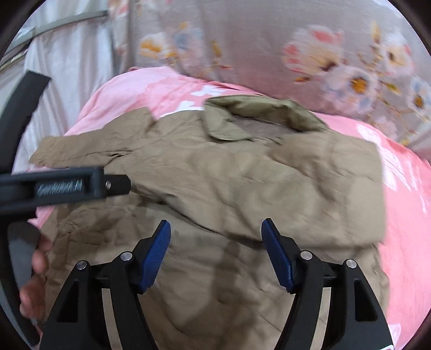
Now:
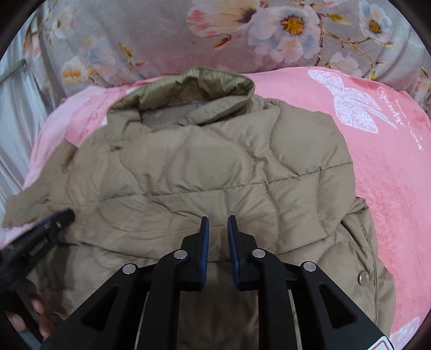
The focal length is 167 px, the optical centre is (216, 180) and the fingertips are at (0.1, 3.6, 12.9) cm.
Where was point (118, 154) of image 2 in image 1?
[230, 149]
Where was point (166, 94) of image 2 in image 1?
[261, 110]
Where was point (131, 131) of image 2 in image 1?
[231, 130]
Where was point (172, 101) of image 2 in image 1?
[260, 116]
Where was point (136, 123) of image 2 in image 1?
[234, 124]
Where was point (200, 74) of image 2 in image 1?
[295, 108]
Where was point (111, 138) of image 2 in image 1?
[210, 128]
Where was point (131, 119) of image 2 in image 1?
[229, 118]
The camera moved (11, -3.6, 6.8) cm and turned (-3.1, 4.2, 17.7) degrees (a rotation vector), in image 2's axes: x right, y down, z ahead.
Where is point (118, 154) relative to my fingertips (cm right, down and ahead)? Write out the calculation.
Same point in image 1: (230, 149)
Lens distortion: too large to triangulate
Estimated depth ≈ 18.9 cm
Right of the camera ≈ -12.8 cm
Down from the camera ≈ -3.4 cm
From the fingertips = (right, down, depth) − fingertips = (-12.8, -3.4, 18.9) − (0.1, 3.6, 12.9) = (-12.9, -7.0, 6.0) cm
Would closing now pinch that exact spot? no
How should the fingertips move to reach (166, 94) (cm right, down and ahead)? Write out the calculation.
Same point in image 1: (261, 110)
Lens distortion: too large to triangulate
Estimated depth ≈ 26.2 cm
Right of the camera ≈ -9.1 cm
Down from the camera ≈ -15.5 cm
From the fingertips = (right, down, depth) − fingertips = (-9.1, -15.5, 26.2) − (0.1, 3.6, 12.9) = (-9.2, -19.1, 13.3) cm
Would closing now pinch that exact spot? no
